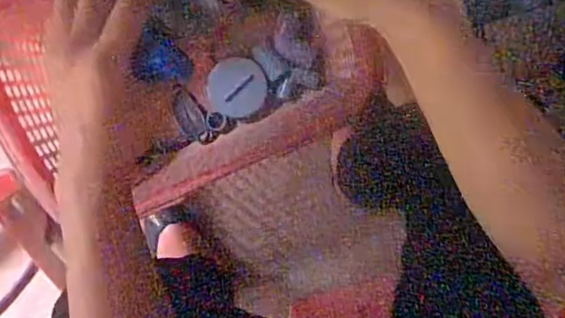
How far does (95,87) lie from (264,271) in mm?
646

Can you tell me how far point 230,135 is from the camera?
0.886m

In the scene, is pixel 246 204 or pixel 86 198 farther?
pixel 246 204

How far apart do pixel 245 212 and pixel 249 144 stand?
117mm

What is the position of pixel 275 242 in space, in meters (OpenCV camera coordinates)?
(-0.013, 0.142, 0.915)

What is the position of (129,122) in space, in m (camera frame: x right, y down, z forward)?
(-0.240, -0.057, 0.836)

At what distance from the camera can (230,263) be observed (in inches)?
35.98

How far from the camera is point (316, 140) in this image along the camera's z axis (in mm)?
881

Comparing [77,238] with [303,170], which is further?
[303,170]

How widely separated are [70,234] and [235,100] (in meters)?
0.528

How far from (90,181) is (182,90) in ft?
1.706

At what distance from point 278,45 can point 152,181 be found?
30.1 cm

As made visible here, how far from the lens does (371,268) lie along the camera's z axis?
87.6 centimetres

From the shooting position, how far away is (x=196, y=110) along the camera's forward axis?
86.4cm

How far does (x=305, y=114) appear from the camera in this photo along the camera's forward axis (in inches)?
34.34

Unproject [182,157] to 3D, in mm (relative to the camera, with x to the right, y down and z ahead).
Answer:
(-164, -2, 880)

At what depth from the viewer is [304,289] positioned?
0.911 m

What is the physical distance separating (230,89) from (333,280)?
36.3cm

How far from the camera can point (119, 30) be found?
0.319m

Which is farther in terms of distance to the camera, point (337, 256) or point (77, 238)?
point (337, 256)

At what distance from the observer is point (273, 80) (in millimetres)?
856
